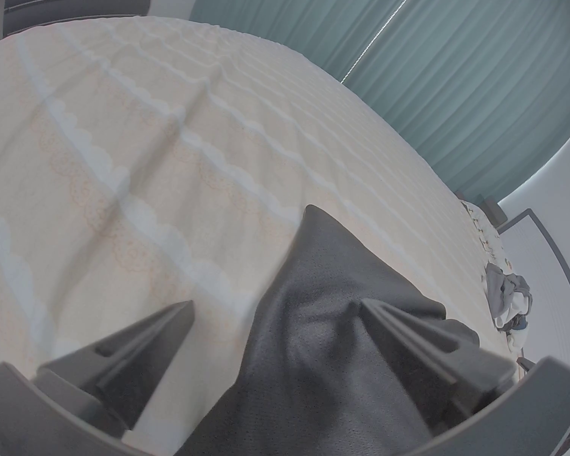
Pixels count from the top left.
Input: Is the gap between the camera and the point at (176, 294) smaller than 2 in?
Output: no
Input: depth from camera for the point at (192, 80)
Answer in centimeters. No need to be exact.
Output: 18 cm
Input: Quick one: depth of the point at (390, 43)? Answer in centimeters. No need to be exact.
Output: 90 cm
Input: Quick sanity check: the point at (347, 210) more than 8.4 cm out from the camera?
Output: yes
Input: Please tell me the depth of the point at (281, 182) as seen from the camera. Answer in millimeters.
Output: 173 mm
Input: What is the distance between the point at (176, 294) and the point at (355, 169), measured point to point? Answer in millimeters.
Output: 275 mm
